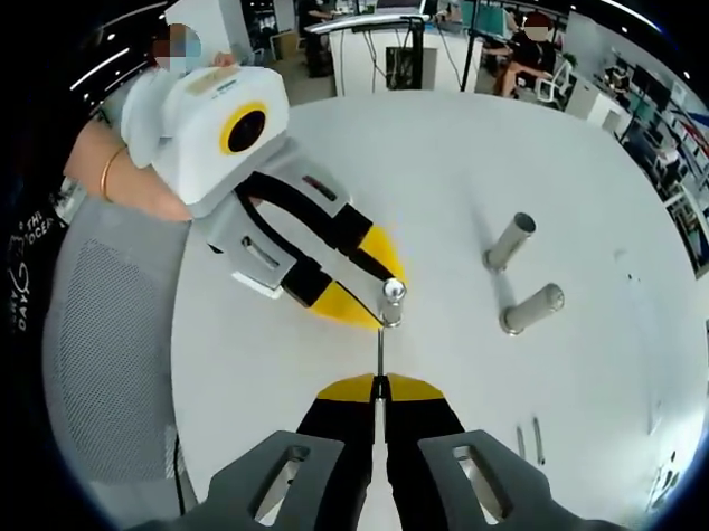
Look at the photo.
(1) what is distance of the surface at (254, 386) to the camera
Solution: 0.166 meters
(2) If I'm looking through this camera, how far away is the surface at (393, 274)?
Solution: 0.149 meters
(3) How far off is the surface at (542, 309) from whoever took this picture?
Solution: 0.115 meters
(4) By what amount is the surface at (393, 68) deeper than the surface at (462, 220)?
Solution: 1.414 meters
(5) Check whether the distance from the camera to the surface at (247, 174) is below 0.058 meters.
Solution: no
(6) Depth reading at the surface at (324, 449)?
Solution: 0.049 meters
(7) Measure the straight-line distance from the surface at (247, 174) to the surface at (462, 220).
Solution: 0.196 meters
